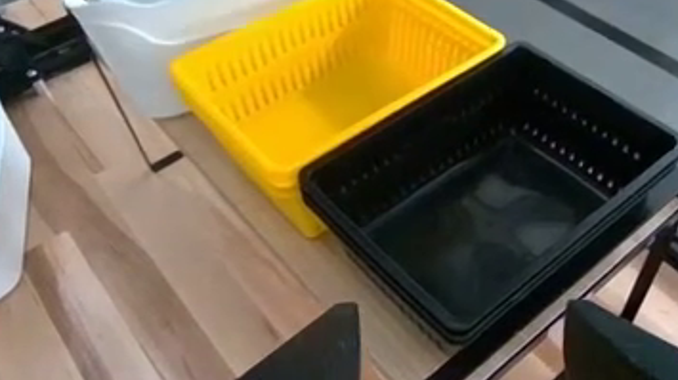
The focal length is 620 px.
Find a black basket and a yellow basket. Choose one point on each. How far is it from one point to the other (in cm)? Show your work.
Black basket: at (468, 199), depth ≈ 33.8 cm
Yellow basket: at (298, 79), depth ≈ 38.8 cm
Gap across the image ≈ 12.8 cm
Depth gap = 38.8 − 33.8 = 5.0 cm
Total distance = √(gap across the image² + depth gap²) = √(12.8² + 5.0²) = 13.7 cm
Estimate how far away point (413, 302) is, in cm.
25.4
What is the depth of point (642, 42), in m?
2.079
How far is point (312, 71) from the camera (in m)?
0.391
